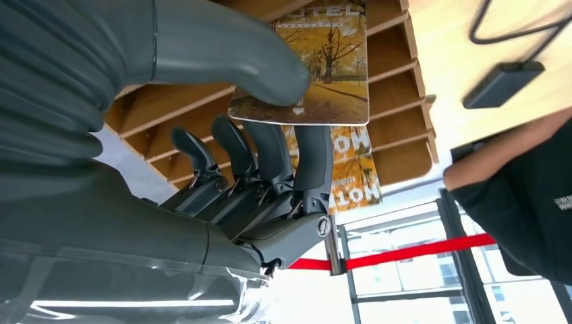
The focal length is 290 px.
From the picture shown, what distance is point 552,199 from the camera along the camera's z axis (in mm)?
614

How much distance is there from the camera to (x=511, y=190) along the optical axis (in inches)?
26.17

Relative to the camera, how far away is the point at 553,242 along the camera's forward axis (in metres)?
0.60

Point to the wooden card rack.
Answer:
(398, 75)

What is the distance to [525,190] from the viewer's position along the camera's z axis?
0.64 meters

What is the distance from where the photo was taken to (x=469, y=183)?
0.69 m

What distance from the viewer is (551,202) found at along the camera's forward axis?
24.22 inches

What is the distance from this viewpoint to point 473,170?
682 mm
